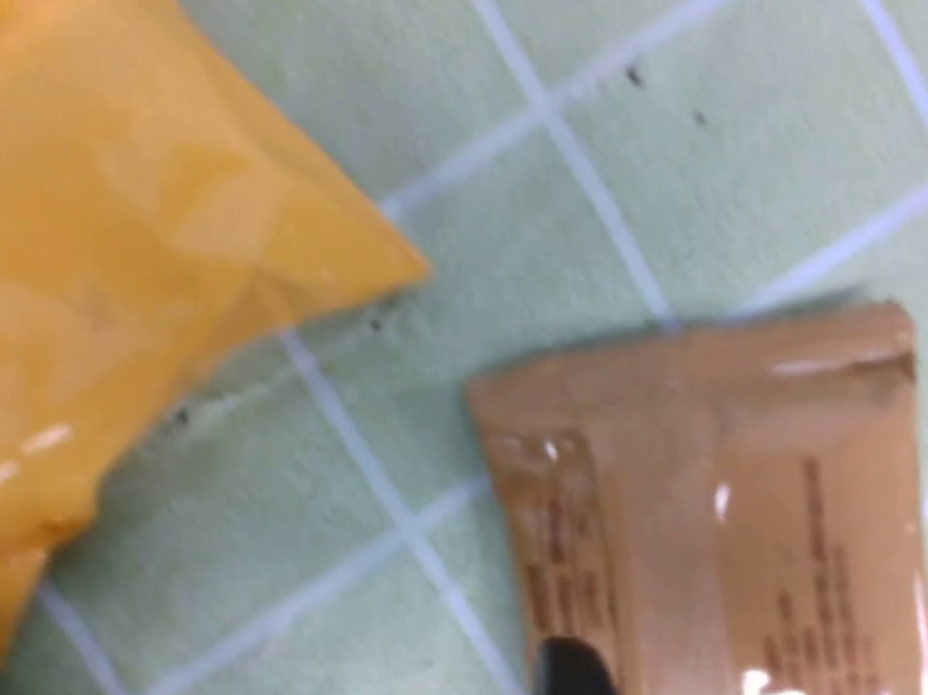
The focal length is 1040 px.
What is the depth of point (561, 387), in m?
0.150
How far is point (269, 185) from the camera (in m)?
0.127
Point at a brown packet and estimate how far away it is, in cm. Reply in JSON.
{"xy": [714, 569], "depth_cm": 14.3}
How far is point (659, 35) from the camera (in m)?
0.153
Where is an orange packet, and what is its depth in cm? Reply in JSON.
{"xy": [42, 330], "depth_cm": 12.3}
